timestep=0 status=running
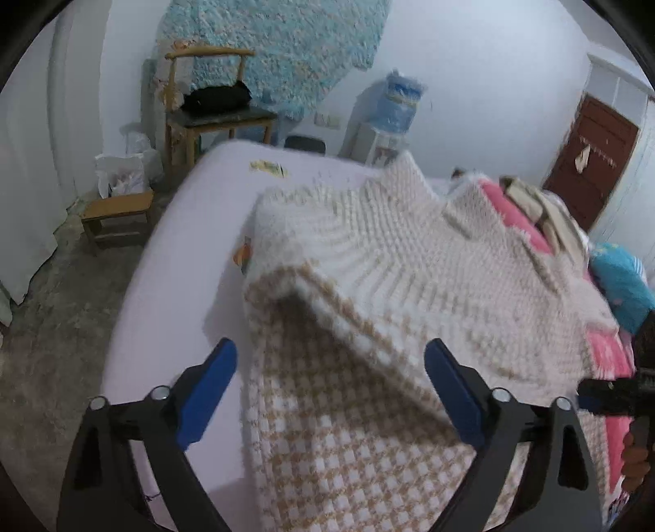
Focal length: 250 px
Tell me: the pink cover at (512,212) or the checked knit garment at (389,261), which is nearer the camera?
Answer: checked knit garment
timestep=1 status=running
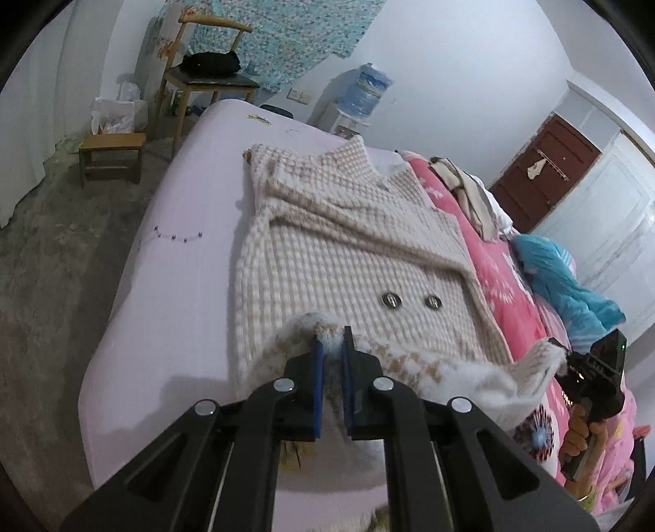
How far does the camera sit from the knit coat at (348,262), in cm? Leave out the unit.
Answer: 29.6
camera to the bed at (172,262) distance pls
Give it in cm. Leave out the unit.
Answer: 20.9
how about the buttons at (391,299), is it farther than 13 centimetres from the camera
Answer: yep
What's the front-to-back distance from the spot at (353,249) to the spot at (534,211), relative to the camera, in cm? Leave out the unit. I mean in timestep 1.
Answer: 162.8
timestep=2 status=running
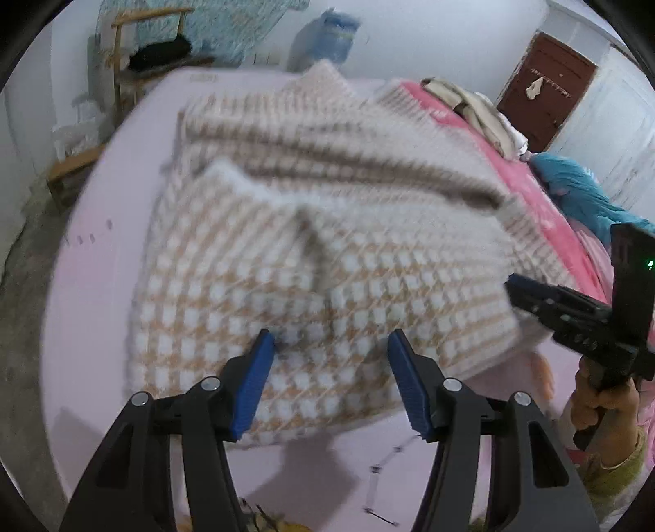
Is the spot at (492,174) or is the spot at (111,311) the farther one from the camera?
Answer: spot at (492,174)
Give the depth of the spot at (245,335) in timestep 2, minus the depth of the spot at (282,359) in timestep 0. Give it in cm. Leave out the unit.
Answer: -3.2
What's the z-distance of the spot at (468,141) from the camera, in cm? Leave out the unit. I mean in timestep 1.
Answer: 184.3
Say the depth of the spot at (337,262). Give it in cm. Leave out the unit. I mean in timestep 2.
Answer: 13.1
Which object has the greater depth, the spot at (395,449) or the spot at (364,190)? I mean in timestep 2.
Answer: spot at (364,190)
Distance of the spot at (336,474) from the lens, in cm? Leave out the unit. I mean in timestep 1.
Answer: 15.9
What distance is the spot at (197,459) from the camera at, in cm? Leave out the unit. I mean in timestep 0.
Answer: 10.3
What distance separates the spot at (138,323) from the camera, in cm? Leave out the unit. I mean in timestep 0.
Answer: 14.6
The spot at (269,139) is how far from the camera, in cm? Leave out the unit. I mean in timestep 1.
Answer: 43.2
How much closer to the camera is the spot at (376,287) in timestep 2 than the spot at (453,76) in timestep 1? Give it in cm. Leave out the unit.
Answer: 117.3
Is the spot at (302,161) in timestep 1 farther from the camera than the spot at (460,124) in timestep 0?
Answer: nope
